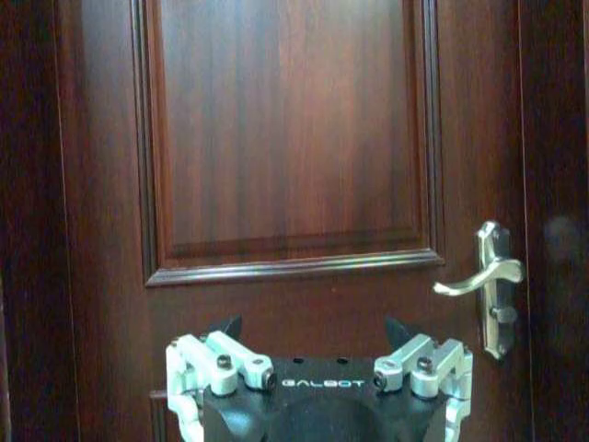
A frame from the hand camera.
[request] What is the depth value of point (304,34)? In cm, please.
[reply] 43.8
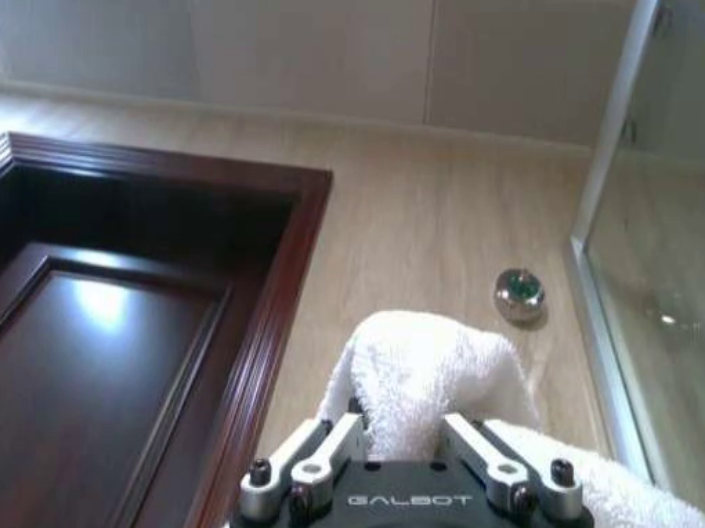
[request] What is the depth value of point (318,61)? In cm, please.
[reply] 119.5
